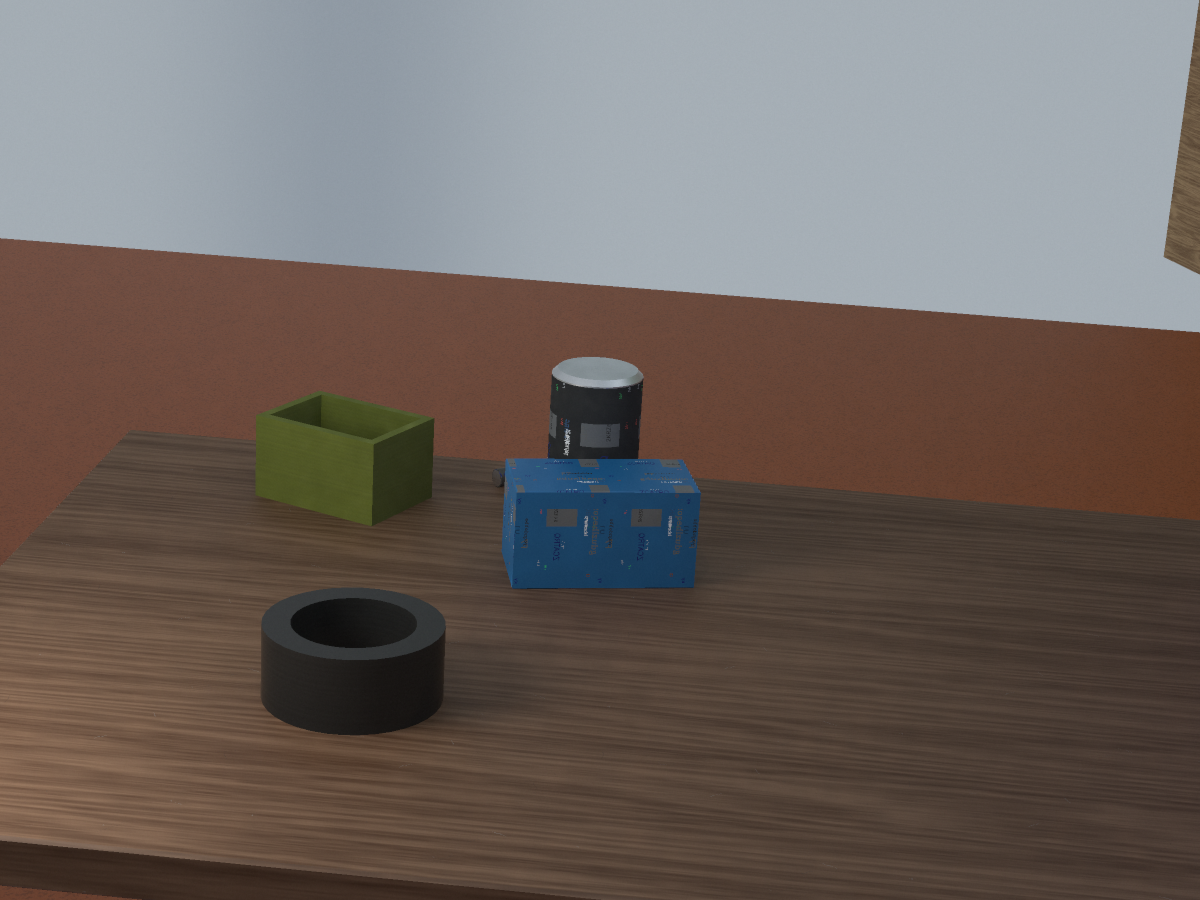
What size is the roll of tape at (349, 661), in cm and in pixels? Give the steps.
Actual size ≈ 10.8 cm
Edges: (261, 661), (444, 661)
Size in pixels = 444 - 261 = 183 px
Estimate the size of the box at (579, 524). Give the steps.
Actual size ≈ 13.4 cm
Edges: (503, 524), (698, 524)
Size in pixels = 698 - 503 = 195 px
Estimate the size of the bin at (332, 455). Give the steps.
Actual size ≈ 13.3 cm
Edges: (256, 437), (431, 478)
Size in pixels = sqrt((431 - 256)^2 + (478 - 437)^2) = 180 px
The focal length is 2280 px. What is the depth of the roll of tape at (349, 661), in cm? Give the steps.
Depth = focal length * actual size / size in pixels = 2280 * 10.8 / 183 = 134.6 cm
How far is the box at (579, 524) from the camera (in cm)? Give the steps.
Depth = focal length * actual size / size in pixels = 2280 * 13.4 / 195 = 156.7 cm
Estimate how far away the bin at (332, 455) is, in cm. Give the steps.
Depth = focal length * actual size / size in pixels = 2280 * 13.3 / 180 = 168.5 cm
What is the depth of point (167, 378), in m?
5.11
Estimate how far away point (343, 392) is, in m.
5.09
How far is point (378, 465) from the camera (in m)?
1.65
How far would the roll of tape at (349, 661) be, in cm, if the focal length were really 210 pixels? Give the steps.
Depth = focal length * actual size / size in pixels = 210 * 10.8 / 183 = 12.4 cm
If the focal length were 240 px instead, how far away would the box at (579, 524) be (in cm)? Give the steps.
Depth = focal length * actual size / size in pixels = 240 * 13.4 / 195 = 16.5 cm
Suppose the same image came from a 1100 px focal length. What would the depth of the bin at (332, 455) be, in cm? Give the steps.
Depth = focal length * actual size / size in pixels = 1100 * 13.3 / 180 = 81.3 cm
